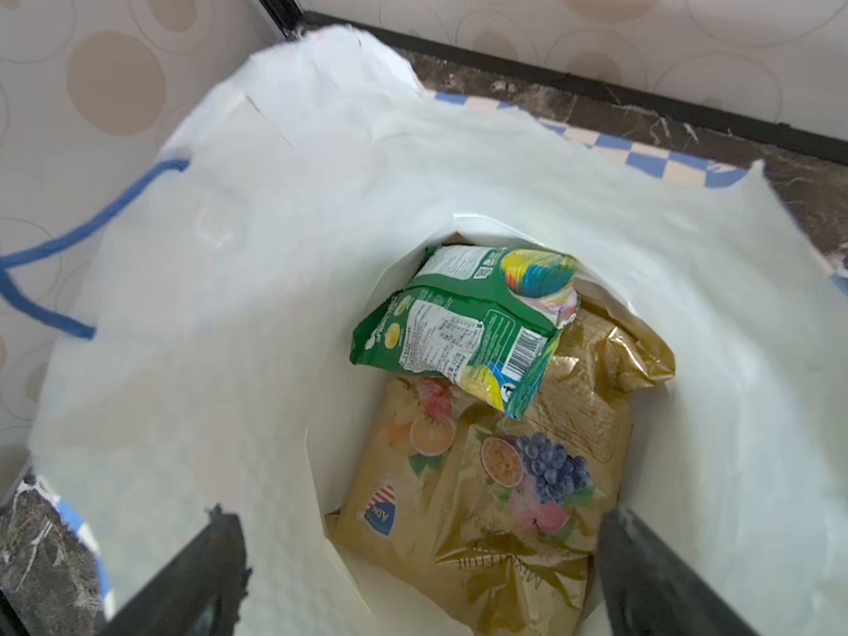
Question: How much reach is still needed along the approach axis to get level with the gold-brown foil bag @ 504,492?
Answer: 150 mm

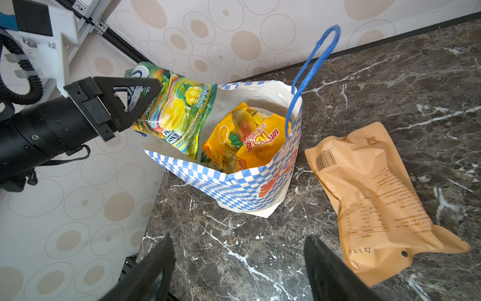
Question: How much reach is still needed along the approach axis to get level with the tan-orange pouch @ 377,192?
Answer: 168 mm

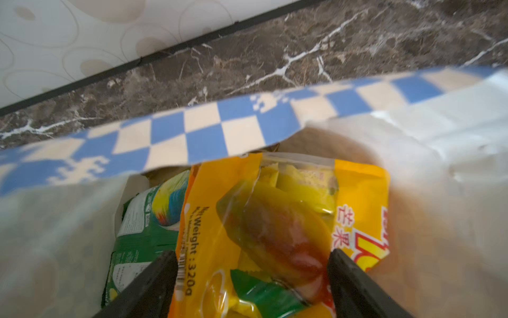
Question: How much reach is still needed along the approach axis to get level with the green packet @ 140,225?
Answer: 70 mm

